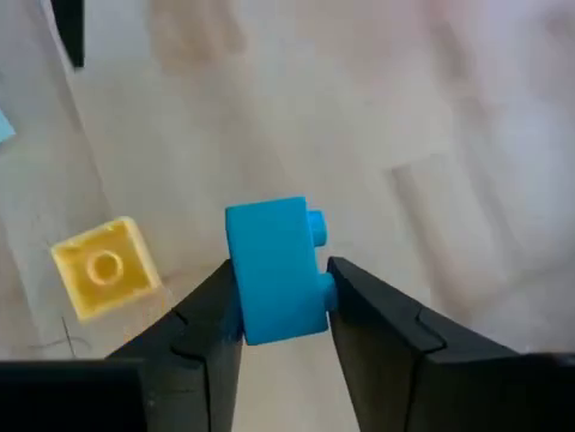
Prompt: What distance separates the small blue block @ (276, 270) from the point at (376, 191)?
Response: roughly 4.7 in

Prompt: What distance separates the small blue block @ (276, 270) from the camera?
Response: roughly 3.6 in

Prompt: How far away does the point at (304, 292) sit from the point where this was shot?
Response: roughly 3.6 in

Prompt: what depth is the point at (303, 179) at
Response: roughly 7.5 in

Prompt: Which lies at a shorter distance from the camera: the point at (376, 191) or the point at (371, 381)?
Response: the point at (371, 381)

